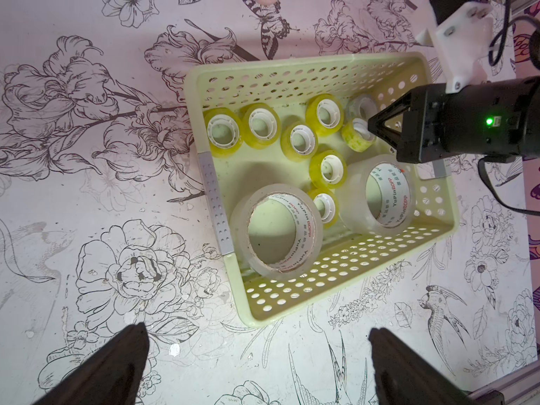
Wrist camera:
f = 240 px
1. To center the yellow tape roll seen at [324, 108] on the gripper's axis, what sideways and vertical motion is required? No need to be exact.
88 millimetres right and 55 millimetres up should do it.
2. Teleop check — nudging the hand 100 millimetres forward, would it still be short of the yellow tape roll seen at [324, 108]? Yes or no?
yes
